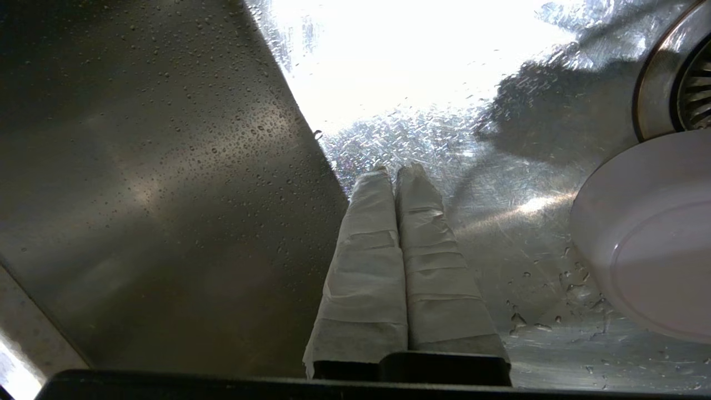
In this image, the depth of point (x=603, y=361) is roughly 28 cm.
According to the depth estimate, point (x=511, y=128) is 24 cm from the camera.
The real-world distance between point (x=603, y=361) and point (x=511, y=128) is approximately 21 cm.
